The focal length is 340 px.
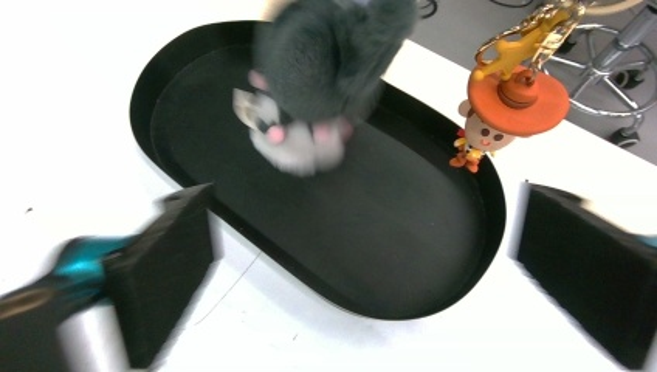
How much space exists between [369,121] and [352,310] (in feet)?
0.486

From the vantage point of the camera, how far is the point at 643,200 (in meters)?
0.266

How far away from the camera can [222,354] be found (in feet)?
0.707

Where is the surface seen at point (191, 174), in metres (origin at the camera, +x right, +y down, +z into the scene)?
(-0.107, -0.009, 0.264)

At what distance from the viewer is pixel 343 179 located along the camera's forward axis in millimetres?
259

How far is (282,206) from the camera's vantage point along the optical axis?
252 mm

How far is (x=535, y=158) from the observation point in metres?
0.284

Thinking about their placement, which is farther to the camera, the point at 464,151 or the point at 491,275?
the point at 491,275

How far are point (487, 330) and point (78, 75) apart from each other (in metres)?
0.396

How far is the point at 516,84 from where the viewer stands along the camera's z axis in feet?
0.449

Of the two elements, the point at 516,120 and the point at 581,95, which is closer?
the point at 516,120

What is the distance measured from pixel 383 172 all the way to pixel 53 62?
0.323 metres

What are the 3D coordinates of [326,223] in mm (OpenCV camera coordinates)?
(-1, 28, 246)

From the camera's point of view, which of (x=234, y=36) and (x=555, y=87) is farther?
(x=234, y=36)

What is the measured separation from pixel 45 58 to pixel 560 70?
125.2 cm

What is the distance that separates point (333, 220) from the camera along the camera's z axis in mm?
247

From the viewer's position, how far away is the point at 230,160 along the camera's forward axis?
268mm
